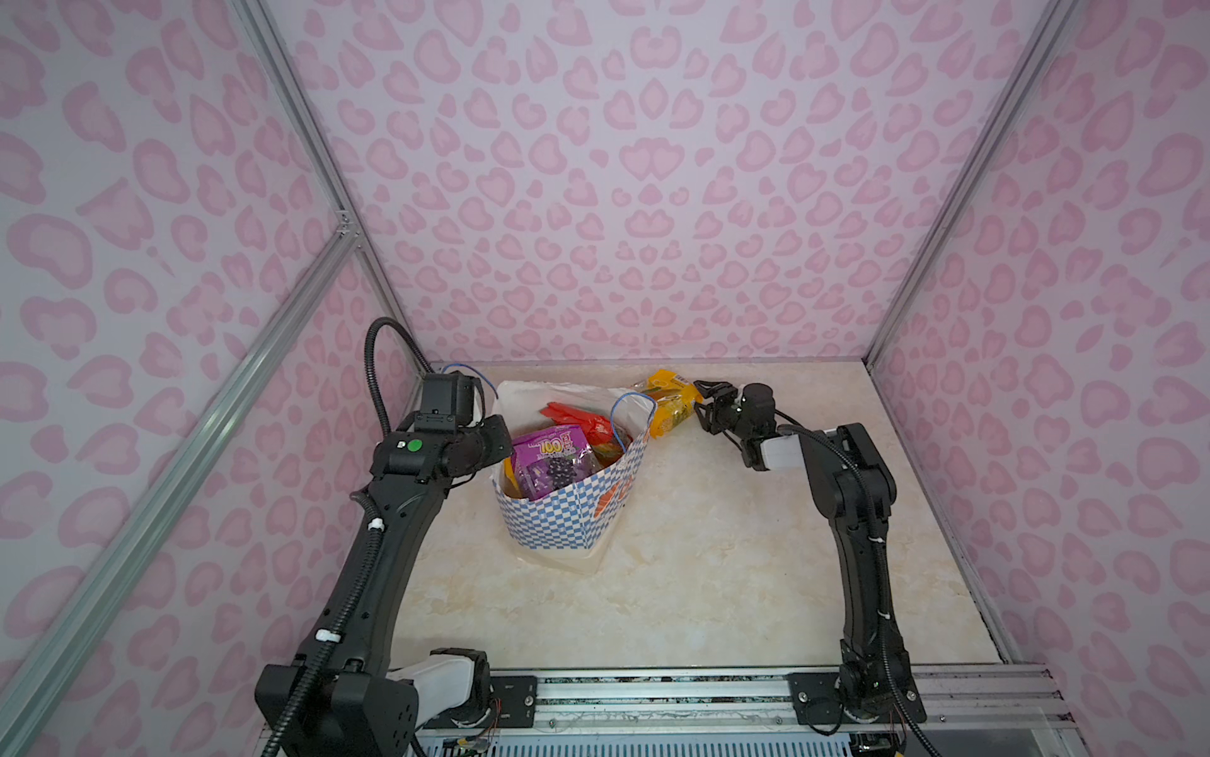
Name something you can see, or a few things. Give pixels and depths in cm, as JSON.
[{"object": "yellow fruit candy bag", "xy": [512, 484], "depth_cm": 82.3}, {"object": "checkered paper bag", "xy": [578, 526], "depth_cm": 75.1}, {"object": "purple grape candy bag", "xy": [547, 462], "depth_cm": 77.9}, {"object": "red fruit candy bag", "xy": [599, 430], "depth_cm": 86.2}]
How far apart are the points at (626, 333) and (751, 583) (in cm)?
64.9
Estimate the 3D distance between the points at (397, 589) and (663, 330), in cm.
88.6
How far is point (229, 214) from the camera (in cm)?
67.7
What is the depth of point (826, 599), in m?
0.855
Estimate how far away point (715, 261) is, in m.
1.048
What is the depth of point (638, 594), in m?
0.862
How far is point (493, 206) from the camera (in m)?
0.947
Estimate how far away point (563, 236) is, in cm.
99.4
